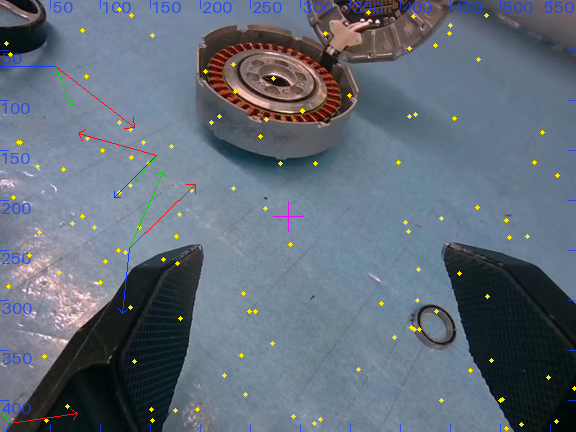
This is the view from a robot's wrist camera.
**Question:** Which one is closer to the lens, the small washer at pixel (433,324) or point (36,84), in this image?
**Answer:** the small washer at pixel (433,324)

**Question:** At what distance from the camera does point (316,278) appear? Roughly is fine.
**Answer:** 19cm

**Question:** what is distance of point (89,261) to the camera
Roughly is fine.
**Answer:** 16cm

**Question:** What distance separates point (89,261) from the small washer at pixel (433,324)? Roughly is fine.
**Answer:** 18cm

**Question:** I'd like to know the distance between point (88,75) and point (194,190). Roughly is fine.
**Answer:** 12cm

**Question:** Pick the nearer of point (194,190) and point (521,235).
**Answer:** point (194,190)

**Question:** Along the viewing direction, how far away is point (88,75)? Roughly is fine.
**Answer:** 24cm

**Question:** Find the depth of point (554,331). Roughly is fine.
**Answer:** 6cm

